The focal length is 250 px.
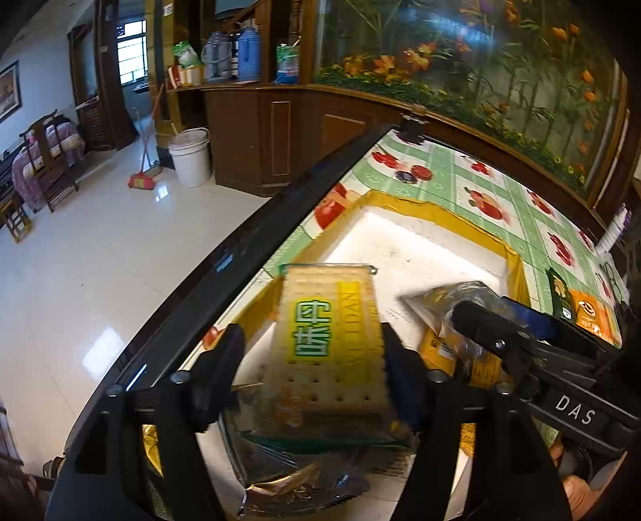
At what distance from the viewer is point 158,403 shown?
5.7 cm

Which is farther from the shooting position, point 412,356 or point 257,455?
point 257,455

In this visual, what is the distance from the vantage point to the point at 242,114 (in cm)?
119.2

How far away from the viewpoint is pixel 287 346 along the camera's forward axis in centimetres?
9.7

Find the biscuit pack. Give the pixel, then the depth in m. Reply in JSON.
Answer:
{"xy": [329, 337], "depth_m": 0.099}

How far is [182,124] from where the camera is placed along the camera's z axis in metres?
1.52

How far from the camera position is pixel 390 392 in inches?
3.12

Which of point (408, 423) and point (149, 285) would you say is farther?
point (149, 285)

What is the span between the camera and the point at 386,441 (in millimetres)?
71

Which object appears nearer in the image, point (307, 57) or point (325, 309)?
point (325, 309)

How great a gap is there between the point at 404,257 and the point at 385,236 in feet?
0.11

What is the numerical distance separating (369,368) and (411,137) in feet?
1.80

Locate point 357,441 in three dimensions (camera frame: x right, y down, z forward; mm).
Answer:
(18, 64, 71)

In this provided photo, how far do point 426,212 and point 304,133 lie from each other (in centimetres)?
129.2

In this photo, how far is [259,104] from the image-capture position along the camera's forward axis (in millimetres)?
1125

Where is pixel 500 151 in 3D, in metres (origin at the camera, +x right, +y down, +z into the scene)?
(0.946, -0.546, 0.846)

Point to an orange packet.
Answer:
(593, 317)

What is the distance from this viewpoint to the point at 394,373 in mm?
81

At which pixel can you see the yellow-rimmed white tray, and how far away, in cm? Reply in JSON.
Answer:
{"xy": [425, 209], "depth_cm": 23.1}

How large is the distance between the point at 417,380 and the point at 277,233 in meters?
0.18
